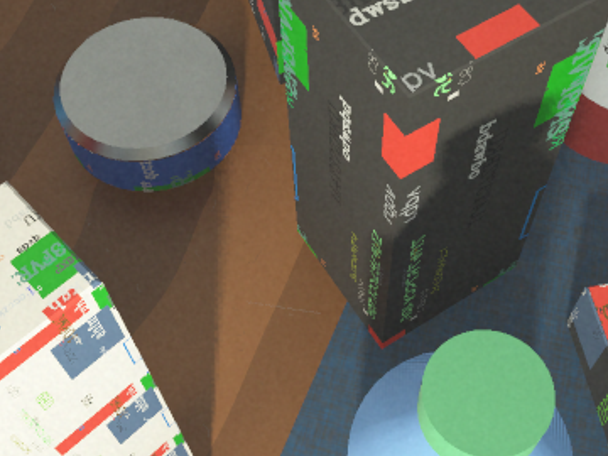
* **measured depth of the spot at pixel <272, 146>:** 447 mm.
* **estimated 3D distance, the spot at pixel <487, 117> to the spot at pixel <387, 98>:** 39 mm.
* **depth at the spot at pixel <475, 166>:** 295 mm.
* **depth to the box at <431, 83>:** 238 mm.
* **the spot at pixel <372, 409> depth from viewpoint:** 246 mm.
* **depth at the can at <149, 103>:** 418 mm.
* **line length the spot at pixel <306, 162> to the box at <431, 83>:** 120 mm.
